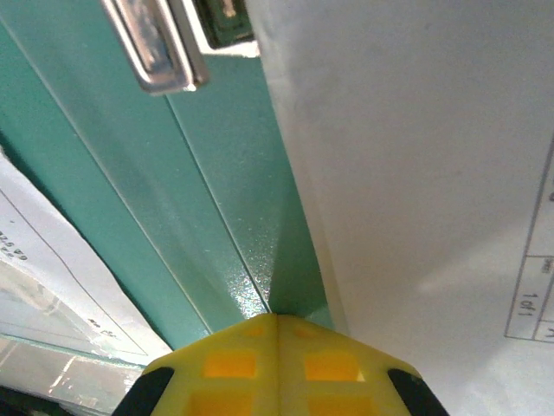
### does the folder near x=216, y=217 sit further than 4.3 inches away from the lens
No

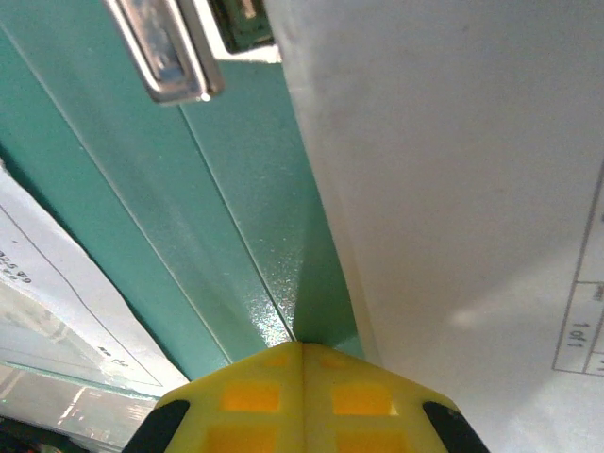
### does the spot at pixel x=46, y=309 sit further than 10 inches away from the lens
No

